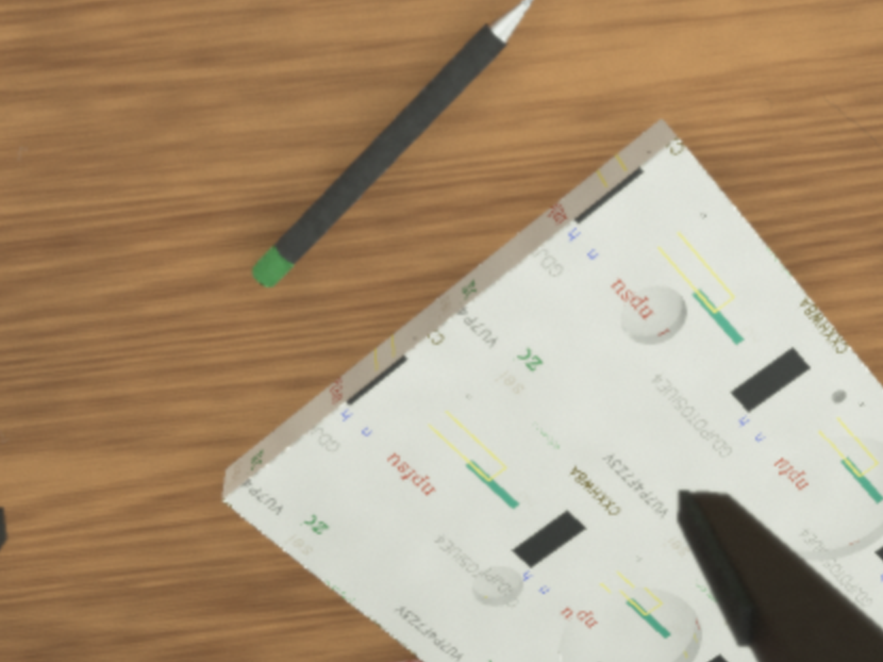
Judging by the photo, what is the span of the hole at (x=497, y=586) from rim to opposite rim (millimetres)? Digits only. 17
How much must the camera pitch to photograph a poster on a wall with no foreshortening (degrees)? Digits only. 60
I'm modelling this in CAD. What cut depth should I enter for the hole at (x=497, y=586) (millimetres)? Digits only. 4
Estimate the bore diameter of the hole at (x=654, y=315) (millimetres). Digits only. 20
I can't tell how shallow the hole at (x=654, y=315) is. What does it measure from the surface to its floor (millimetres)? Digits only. 5
